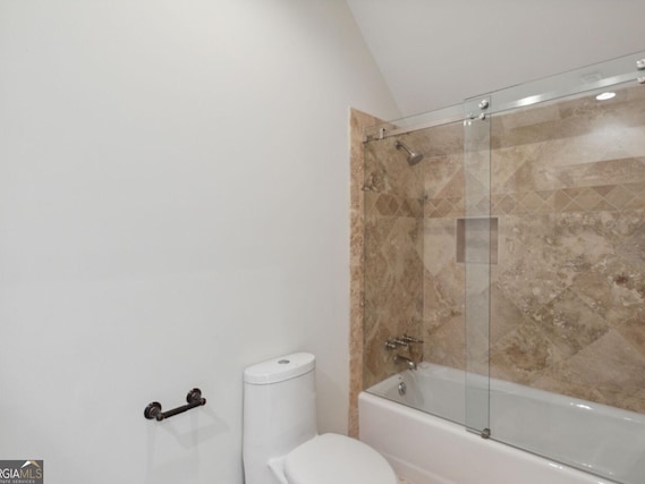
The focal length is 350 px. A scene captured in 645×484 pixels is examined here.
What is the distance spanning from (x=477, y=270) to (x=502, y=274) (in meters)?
0.22

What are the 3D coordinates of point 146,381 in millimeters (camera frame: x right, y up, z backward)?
(-599, -477, -1208)

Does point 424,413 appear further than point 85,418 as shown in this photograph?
Yes

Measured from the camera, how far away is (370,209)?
215 cm

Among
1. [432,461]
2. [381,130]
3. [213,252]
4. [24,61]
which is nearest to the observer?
[24,61]

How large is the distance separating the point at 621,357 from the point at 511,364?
1.83ft

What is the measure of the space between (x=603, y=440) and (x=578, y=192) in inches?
50.5

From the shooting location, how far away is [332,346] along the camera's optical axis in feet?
6.27

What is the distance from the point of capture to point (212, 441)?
4.55 feet

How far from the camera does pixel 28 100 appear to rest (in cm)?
98

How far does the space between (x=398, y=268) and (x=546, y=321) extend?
36.8 inches

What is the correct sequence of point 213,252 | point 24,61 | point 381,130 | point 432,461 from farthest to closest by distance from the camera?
point 381,130 → point 432,461 → point 213,252 → point 24,61

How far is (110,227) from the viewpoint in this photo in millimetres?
1130

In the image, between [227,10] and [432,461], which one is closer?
[227,10]

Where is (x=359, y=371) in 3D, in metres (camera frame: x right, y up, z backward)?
(0.23, -0.78, -2.08)

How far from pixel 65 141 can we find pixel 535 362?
8.27 feet

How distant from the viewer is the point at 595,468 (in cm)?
135

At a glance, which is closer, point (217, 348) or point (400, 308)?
point (217, 348)

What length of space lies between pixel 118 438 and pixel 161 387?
0.18 metres

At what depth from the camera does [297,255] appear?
5.63ft

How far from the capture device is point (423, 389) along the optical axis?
2201mm

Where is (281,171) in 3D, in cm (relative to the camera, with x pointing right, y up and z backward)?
(-19, 33, -164)

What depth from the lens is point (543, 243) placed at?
6.71ft
